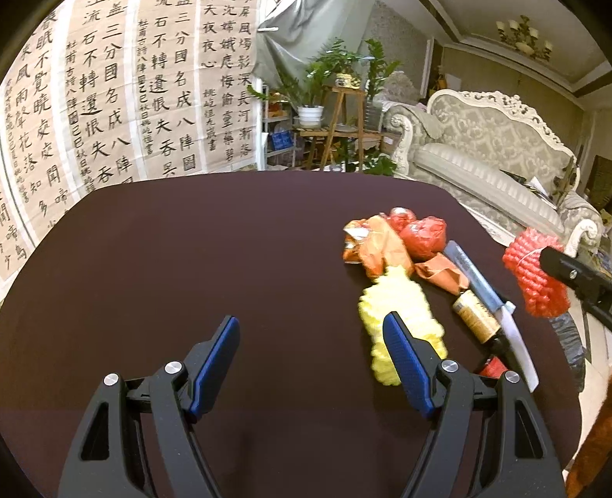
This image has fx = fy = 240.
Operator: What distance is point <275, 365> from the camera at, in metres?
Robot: 0.147 m or so.
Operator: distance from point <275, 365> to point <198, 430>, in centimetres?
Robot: They're about 7.2 cm apart.
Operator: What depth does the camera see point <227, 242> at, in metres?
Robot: The depth is 0.243 m.
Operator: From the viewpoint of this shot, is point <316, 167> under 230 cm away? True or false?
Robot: true
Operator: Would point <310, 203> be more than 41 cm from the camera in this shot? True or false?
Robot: false
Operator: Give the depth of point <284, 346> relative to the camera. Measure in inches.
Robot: Its depth is about 6.2 in.
